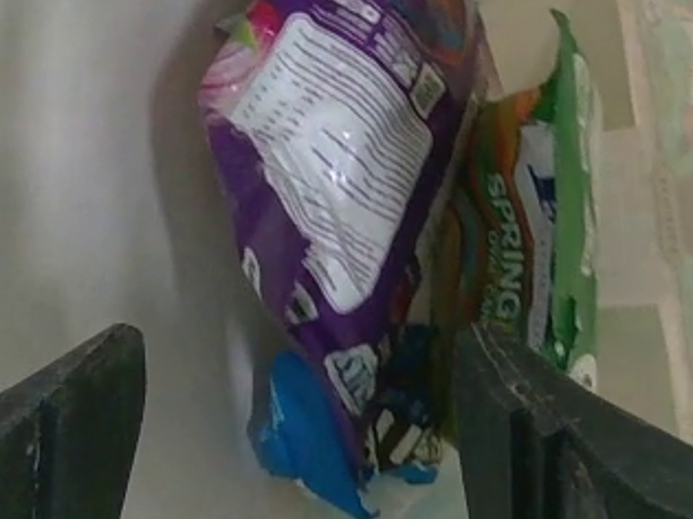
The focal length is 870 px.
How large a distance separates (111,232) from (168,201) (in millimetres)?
22

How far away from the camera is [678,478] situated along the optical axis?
7.9 cm

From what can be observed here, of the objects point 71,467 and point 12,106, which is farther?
point 12,106

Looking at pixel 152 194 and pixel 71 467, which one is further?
pixel 152 194

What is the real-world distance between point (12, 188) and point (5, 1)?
0.170 ft

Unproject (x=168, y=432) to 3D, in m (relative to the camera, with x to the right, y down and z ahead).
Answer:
(-0.056, 0.054, 0.274)

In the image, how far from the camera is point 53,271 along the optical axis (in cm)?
24.8

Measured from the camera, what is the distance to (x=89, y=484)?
112 mm

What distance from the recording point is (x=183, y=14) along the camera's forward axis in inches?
10.83

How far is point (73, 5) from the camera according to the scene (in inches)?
9.87

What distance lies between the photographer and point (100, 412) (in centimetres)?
11.7

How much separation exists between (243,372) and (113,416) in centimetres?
16.8

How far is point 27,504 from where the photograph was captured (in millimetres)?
88

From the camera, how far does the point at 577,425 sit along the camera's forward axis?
95 millimetres

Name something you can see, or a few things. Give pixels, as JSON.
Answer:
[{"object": "purple packet", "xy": [346, 135]}, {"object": "green-and-white packet", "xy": [542, 258]}]

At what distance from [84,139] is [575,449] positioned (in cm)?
20.1

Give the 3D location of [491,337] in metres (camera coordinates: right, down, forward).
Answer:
(0.022, 0.012, 0.133)

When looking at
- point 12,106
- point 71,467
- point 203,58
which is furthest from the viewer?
point 203,58
